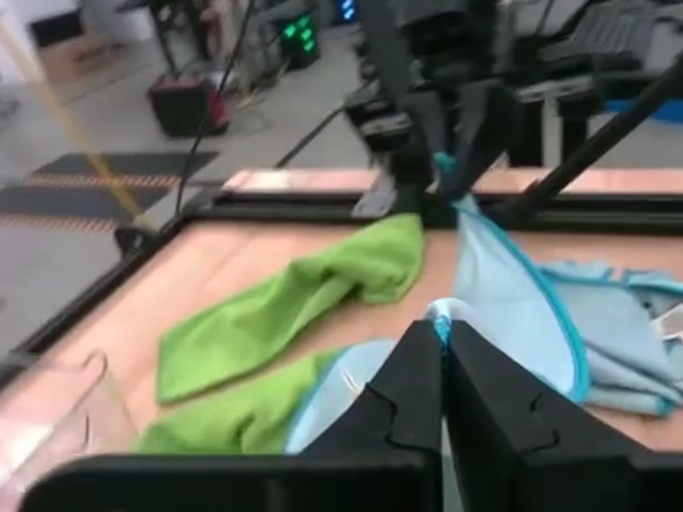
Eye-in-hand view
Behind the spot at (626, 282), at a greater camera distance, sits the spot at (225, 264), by 23.8 cm.
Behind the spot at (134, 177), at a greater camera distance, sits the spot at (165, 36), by 59.5 cm.
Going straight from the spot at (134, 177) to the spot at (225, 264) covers 293.8 cm.
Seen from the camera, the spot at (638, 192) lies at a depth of 62.6 cm.
